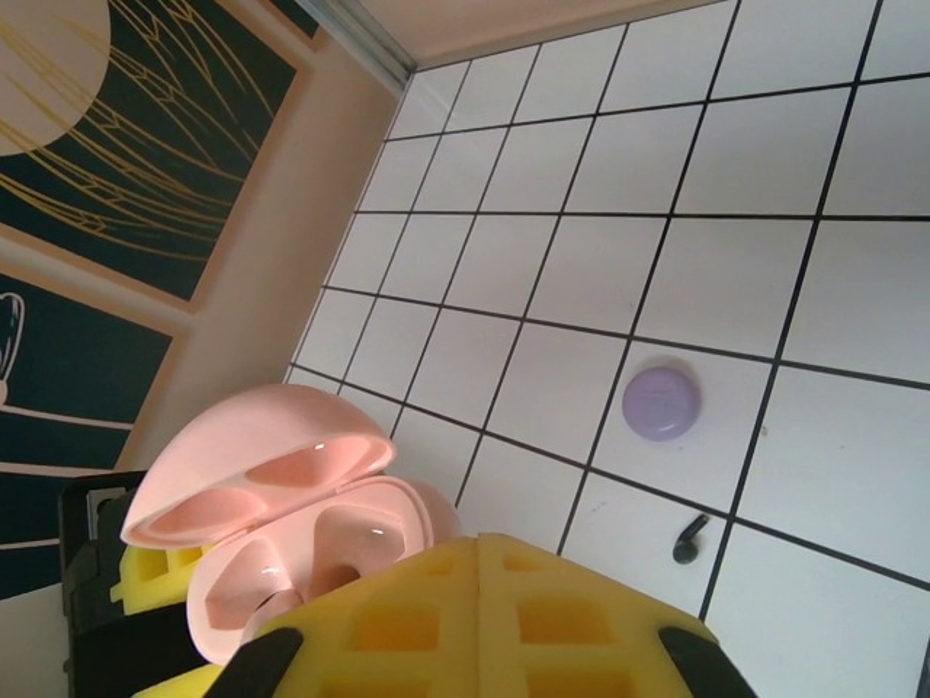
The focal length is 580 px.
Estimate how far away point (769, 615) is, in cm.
31.3
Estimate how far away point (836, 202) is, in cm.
36.4
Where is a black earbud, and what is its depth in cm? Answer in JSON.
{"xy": [686, 548], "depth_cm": 34.6}
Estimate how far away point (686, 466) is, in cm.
36.7
